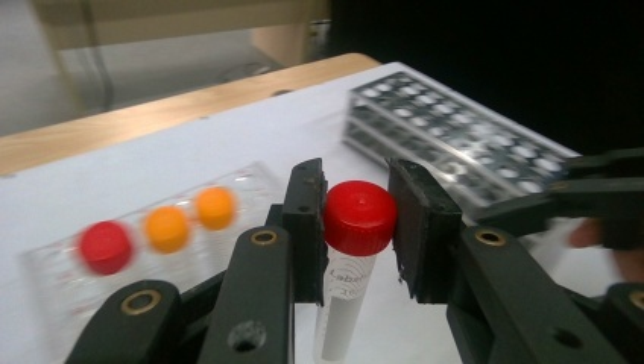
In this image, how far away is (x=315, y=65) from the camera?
62.1cm

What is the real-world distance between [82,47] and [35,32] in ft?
4.103

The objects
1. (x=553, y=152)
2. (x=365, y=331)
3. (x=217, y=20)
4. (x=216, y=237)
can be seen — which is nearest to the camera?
(x=216, y=237)

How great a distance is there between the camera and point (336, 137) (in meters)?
0.428

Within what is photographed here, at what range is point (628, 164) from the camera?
18.6 cm

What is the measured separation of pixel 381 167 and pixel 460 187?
0.100 metres

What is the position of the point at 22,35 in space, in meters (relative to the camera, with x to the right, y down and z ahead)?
(-1.816, -0.889, 1.988)

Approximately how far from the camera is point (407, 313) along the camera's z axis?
0.867 feet

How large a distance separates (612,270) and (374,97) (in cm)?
29.6

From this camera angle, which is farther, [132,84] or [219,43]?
[219,43]

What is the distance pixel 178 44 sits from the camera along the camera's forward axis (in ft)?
7.073

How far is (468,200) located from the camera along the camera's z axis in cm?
32.0

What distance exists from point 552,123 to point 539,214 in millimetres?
913

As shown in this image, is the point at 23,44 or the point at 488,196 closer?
the point at 488,196

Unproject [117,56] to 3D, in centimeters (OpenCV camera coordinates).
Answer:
(-120.6, -74.2, 193.2)

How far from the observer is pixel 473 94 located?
3.513 feet

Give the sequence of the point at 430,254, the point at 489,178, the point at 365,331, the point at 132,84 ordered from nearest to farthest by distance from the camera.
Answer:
the point at 430,254, the point at 365,331, the point at 489,178, the point at 132,84

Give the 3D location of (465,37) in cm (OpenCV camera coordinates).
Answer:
(45.2, -45.8, 103.2)

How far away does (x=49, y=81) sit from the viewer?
166.5cm

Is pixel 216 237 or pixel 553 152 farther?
pixel 553 152

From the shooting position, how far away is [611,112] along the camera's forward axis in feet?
2.612

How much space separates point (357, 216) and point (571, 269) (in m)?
0.331

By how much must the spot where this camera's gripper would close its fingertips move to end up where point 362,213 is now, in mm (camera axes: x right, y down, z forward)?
(2, 7, -15)

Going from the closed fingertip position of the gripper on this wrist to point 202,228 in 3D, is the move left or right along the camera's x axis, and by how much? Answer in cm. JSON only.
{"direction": "left", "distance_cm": 6.9}

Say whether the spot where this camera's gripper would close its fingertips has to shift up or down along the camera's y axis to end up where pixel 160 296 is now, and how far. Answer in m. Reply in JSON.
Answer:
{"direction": "down", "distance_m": 0.019}

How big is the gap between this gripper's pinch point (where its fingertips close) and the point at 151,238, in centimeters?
9.5

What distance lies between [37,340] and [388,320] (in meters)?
0.243
